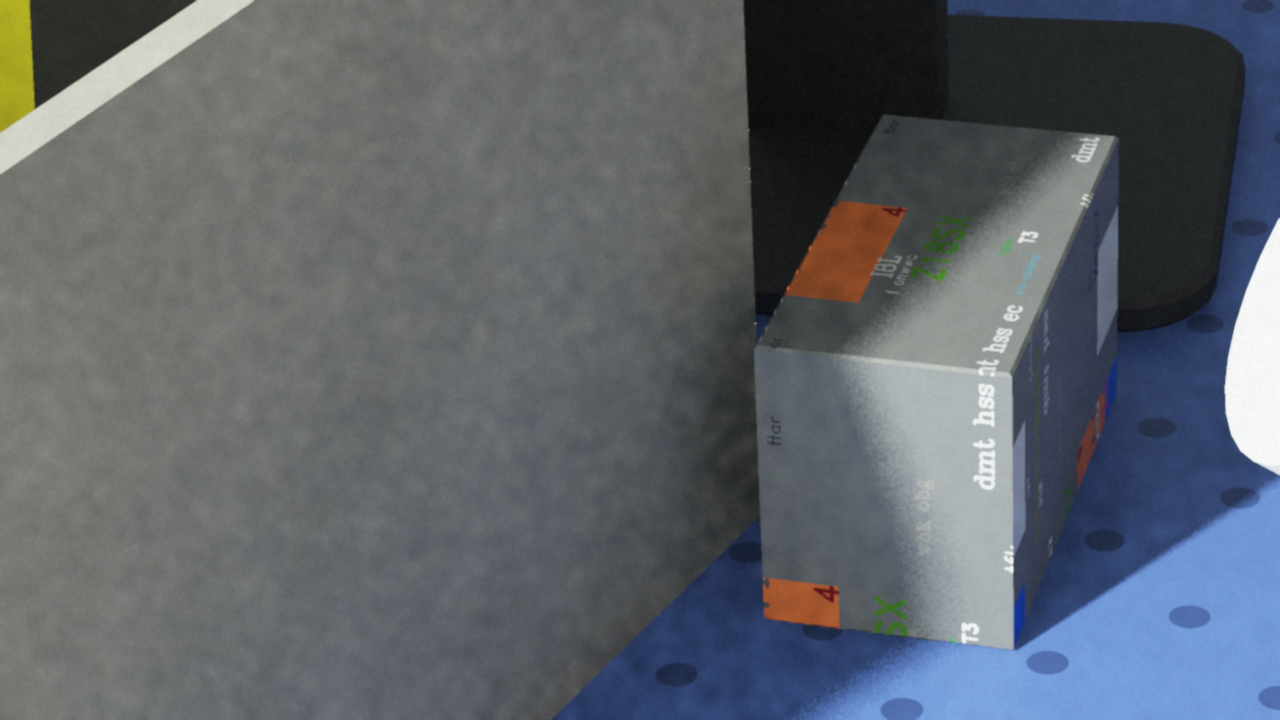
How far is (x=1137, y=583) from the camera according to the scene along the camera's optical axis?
1.053 metres

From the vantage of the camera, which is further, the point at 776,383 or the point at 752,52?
the point at 752,52

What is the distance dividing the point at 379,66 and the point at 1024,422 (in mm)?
202

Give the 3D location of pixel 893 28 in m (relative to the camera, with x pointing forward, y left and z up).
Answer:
(1.223, -0.070, 0.092)

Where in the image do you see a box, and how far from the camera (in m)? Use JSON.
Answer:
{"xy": [938, 381], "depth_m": 0.999}

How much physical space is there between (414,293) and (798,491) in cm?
14.2

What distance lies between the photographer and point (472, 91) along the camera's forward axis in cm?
92.2

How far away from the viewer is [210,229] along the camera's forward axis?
2.782 ft

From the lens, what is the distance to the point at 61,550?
2.718ft

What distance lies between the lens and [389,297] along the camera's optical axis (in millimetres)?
911

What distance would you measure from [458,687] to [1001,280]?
0.539 ft

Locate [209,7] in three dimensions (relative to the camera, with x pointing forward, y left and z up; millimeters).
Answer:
(842, 82, 67)

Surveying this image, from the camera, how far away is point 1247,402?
72.1 cm

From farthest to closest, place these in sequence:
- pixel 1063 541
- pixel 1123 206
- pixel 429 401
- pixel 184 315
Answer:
pixel 1123 206 > pixel 1063 541 > pixel 429 401 > pixel 184 315

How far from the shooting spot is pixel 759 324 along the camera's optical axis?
1.170 meters

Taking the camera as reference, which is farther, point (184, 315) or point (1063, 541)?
point (1063, 541)

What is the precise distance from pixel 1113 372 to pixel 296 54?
327 mm

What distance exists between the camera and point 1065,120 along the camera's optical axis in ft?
4.074
